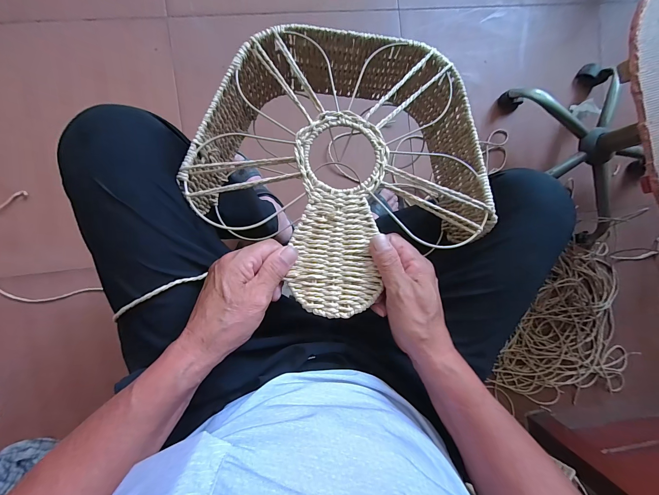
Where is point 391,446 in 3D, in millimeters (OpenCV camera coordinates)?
(53, 170, 252)

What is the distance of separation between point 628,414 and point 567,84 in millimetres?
974

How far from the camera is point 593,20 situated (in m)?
0.825

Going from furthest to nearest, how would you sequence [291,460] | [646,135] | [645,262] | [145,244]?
[645,262], [646,135], [145,244], [291,460]

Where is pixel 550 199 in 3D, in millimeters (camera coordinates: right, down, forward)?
(260, -57, 346)

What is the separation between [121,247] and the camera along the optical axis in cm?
29.8

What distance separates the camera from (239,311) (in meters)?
0.273

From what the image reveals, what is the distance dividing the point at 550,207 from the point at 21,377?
3.808 feet

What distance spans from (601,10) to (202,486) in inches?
51.81

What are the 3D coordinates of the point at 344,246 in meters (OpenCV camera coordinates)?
(0.017, -0.001, 0.329)

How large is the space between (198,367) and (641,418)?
49.30 inches

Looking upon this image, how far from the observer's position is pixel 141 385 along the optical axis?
0.251 metres

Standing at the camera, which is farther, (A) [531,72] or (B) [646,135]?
(A) [531,72]

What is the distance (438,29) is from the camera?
0.791 m

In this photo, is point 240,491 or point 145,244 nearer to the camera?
point 240,491

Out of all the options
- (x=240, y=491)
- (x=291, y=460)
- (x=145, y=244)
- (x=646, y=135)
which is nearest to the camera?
(x=240, y=491)

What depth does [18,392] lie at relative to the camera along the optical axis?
2.406 ft

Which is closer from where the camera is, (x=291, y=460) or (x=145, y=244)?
(x=291, y=460)

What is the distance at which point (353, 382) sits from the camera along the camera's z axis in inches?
12.29

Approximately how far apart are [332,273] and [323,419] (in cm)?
14.0

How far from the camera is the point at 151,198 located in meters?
0.290

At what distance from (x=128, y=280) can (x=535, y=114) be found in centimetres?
102.1

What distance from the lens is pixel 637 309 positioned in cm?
91.8
